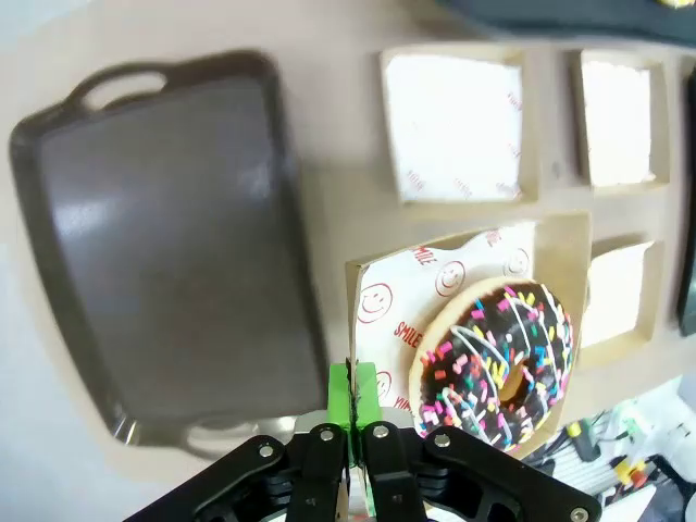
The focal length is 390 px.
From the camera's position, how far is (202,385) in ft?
1.285

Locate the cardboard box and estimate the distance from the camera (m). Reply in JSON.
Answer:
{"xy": [561, 256], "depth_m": 0.182}

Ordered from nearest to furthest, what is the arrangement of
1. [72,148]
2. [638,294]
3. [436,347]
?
[436,347]
[72,148]
[638,294]

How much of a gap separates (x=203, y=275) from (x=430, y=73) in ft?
0.900

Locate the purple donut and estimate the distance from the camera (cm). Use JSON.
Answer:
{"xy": [495, 364], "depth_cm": 16.8}

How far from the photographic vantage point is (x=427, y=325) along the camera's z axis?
0.543 feet

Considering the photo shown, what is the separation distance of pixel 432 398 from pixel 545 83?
0.319 m

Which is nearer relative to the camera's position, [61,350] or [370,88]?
[370,88]

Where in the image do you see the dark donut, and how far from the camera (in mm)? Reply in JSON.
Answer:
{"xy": [529, 346], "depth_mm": 174}

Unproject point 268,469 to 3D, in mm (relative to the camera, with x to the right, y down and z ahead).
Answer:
(-22, 56, 97)

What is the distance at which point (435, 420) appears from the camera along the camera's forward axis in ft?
0.554

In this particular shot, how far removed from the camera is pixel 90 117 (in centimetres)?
29.2

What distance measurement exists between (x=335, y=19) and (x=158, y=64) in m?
0.156

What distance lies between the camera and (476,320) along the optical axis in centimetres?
16.2

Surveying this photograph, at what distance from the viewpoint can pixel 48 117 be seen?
0.277 m

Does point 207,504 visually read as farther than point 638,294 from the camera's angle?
No

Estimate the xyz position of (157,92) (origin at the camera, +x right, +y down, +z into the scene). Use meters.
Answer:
(-0.166, -0.151, 0.292)

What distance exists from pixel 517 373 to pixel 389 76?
0.256 meters

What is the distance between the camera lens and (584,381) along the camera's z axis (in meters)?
0.440

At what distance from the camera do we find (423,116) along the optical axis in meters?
0.322
